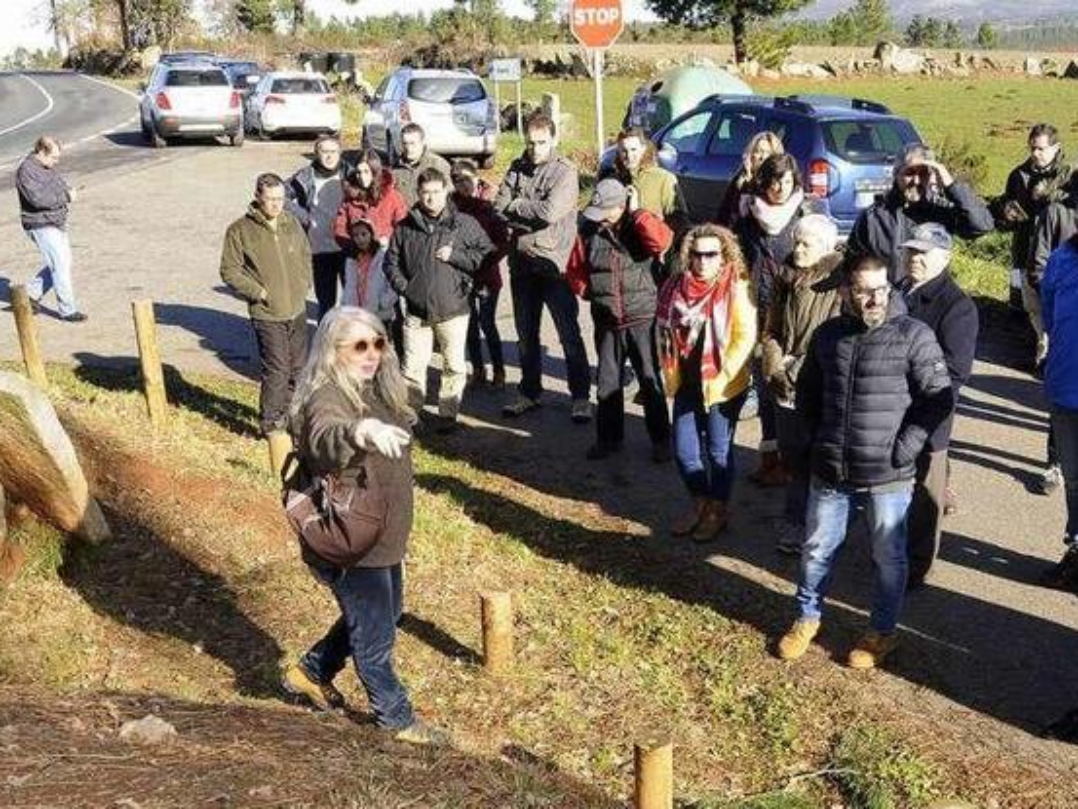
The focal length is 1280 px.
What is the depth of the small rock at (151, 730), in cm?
398.4
